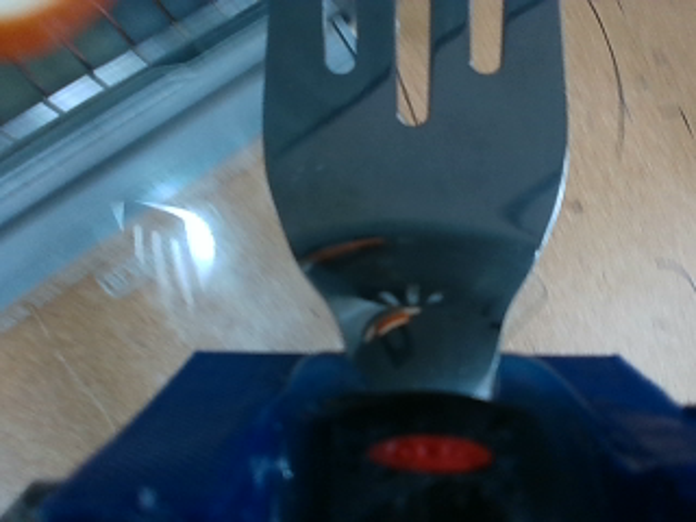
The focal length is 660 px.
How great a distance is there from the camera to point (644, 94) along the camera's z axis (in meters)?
0.477

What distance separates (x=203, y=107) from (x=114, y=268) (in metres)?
0.083

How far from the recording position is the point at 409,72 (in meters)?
0.431

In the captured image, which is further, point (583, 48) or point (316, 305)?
point (583, 48)

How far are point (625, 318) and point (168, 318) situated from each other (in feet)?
0.916

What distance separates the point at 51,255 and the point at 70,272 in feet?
0.035

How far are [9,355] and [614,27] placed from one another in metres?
0.445

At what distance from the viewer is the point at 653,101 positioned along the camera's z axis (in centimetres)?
47.7

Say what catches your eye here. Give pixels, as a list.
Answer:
- metal spatula (418, 153)

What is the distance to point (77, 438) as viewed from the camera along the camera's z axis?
327mm

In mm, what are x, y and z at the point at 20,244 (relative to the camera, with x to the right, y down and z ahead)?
(-139, -6, 275)

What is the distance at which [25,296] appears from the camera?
27.6cm

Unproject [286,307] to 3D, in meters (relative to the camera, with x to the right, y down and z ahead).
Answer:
(-0.041, 0.027, 0.370)

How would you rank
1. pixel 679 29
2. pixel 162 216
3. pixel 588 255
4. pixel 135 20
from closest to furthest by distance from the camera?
pixel 135 20, pixel 162 216, pixel 588 255, pixel 679 29

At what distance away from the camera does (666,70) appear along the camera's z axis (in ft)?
1.601

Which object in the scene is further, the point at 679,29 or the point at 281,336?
the point at 679,29

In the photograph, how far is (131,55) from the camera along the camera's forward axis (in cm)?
25.9

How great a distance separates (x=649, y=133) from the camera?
0.469 metres
